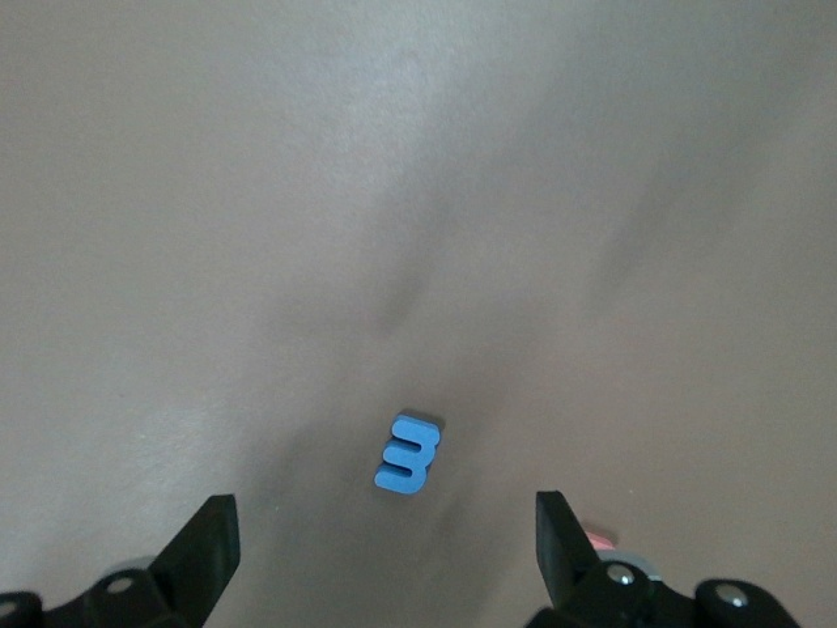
Prompt: How far does the arm still need to advance before the fingertips are even with the blue E-like letter at (408, 454)? A rough figure will do.
Response: Around 8 cm forward.

Prompt: So if I just push forward from here, do I pass within 3 cm of the blue E-like letter at (408, 454)? Yes or no?
Response: Yes.

